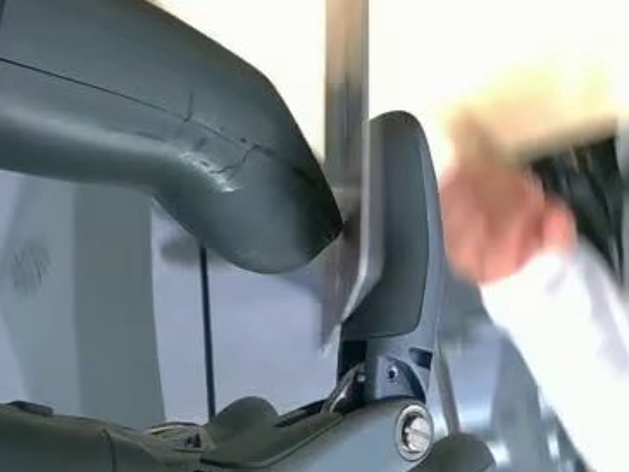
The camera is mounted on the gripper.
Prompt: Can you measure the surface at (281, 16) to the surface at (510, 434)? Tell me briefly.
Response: Approximately 129.9 inches.

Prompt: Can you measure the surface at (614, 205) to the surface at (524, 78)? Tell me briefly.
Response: Approximately 16.1 inches.

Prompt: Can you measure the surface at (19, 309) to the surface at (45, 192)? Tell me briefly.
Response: Approximately 8.4 inches.

